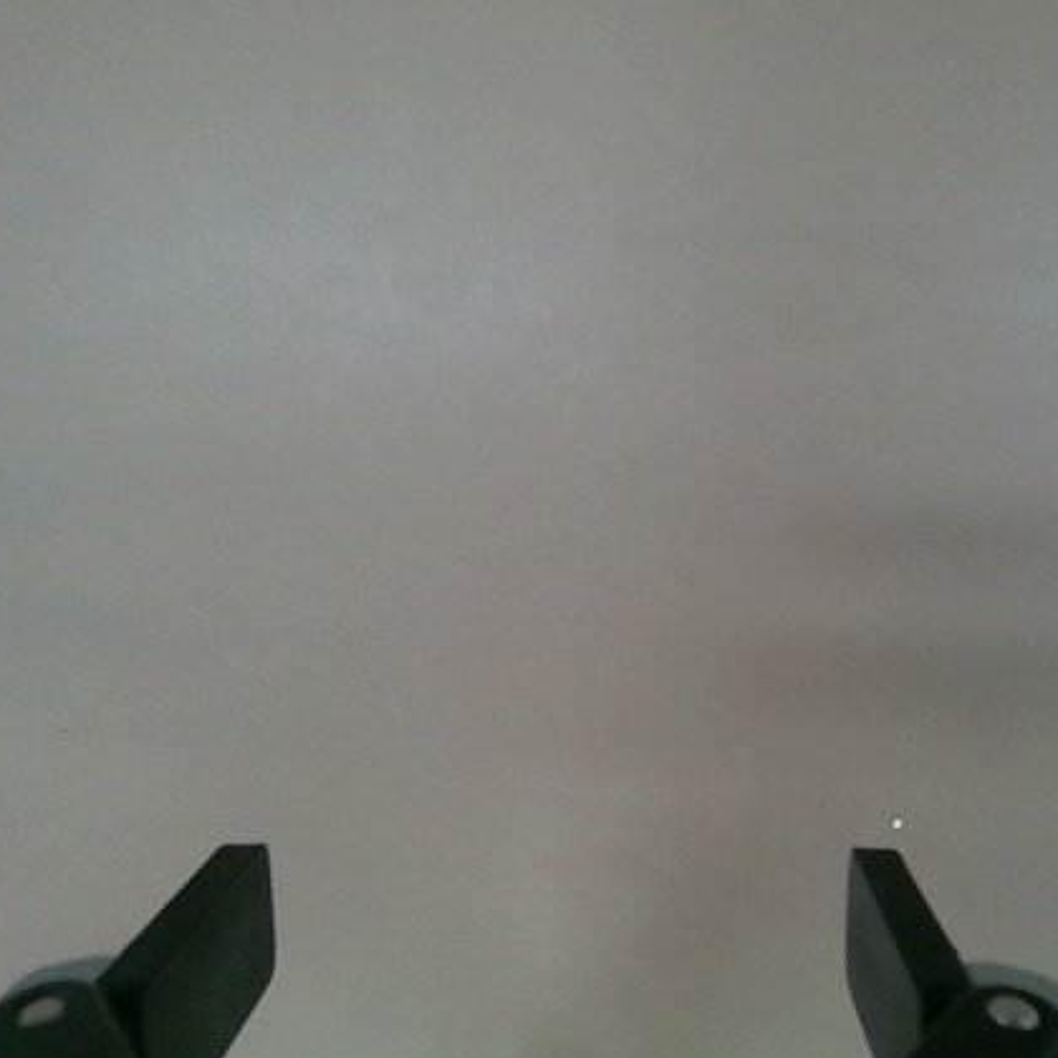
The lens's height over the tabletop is 62.9 cm.
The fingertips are 47.7 cm off the tabletop.
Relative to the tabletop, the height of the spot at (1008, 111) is 0.0 cm.
